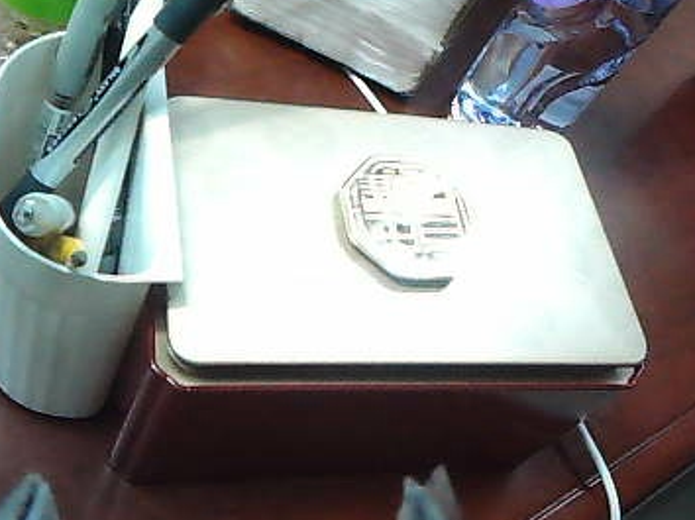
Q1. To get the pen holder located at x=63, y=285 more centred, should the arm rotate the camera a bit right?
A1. no

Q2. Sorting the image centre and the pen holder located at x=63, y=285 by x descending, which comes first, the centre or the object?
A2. the centre

